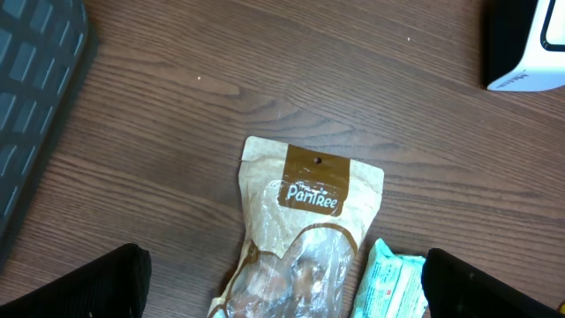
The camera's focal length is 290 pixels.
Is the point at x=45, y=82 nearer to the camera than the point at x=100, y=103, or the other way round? the point at x=45, y=82
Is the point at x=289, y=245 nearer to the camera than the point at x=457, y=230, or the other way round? the point at x=289, y=245
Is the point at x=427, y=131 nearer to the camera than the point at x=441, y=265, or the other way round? the point at x=441, y=265
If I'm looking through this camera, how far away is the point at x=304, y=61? 31.5 cm
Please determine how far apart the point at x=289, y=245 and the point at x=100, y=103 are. 23.8 cm
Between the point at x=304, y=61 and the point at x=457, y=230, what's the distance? 26.0 cm
